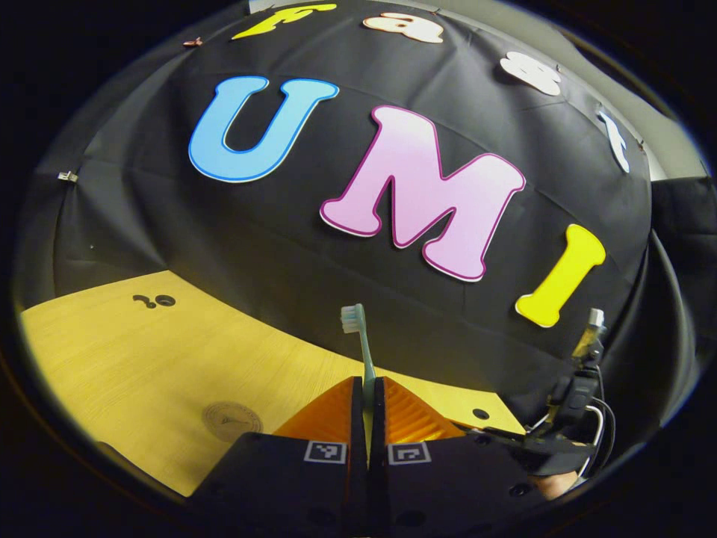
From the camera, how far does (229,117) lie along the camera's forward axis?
37.3 centimetres

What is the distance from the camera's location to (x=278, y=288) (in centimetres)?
52.3

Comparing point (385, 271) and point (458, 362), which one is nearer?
point (385, 271)

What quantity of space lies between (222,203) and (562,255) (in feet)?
2.714

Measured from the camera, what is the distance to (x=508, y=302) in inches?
19.34

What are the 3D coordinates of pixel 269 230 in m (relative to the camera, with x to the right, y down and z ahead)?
(-0.185, -0.091, 0.470)

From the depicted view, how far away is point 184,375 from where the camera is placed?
0.952ft

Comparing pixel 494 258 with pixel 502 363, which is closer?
pixel 494 258

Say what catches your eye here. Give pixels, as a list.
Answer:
- upright toothbrush (364,352)

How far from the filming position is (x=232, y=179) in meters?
0.425

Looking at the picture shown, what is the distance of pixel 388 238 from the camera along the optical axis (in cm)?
46.3

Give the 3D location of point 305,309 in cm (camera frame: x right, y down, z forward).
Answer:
(-12.3, 10.6, 53.8)

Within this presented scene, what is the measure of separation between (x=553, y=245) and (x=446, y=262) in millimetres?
306

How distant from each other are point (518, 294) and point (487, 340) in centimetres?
15.7

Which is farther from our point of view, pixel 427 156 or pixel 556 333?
pixel 556 333

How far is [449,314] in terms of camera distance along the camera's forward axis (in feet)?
1.666

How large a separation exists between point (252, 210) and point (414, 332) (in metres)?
0.474

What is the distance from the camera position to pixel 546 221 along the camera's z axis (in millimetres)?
433
